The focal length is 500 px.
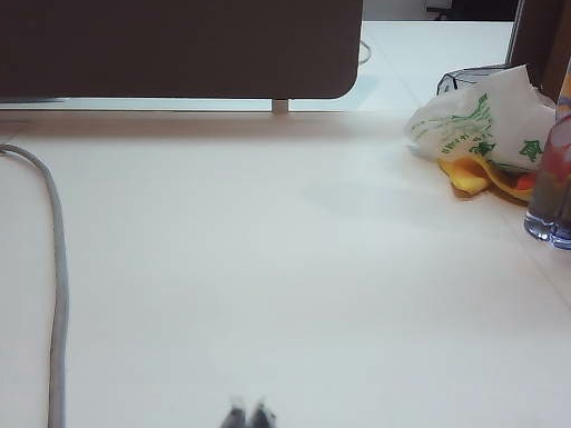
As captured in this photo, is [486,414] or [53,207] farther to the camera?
[53,207]

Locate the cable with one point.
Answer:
(58, 291)

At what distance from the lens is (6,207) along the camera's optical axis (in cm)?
46.0

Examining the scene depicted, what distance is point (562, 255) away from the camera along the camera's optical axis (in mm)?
389

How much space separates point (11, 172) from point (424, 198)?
0.410 m

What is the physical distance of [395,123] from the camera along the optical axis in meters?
0.632

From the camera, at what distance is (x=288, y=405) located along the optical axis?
10.62 inches

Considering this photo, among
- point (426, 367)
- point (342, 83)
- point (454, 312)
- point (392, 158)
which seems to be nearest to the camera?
point (426, 367)

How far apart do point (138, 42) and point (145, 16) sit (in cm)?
3.4

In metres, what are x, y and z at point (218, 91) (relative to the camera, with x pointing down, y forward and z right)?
(-0.156, 0.649, -0.085)

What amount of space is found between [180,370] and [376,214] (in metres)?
0.226

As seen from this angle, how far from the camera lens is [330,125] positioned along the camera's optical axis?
63.3 cm

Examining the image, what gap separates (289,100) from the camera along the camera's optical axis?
0.706 m

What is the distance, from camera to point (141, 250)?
1.304 feet

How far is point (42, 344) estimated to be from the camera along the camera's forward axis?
31.2cm

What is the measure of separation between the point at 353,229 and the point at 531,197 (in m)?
0.149

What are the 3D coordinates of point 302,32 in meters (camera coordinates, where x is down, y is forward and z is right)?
(-0.215, 0.604, 0.020)

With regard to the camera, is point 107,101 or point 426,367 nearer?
point 426,367
